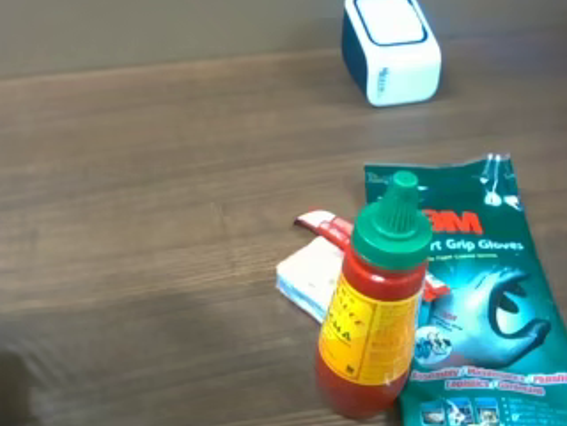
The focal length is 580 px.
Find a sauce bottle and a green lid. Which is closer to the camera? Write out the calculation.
Sauce bottle: pixel (364, 352), depth: about 33.3 cm
Green lid: pixel (392, 235), depth: about 28.7 cm
Compare the depths: 28.7 < 33.3
Closer: green lid
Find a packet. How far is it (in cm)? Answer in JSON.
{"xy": [498, 393], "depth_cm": 37.8}
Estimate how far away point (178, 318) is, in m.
0.440
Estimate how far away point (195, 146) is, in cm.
59.9
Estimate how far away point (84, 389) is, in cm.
39.6
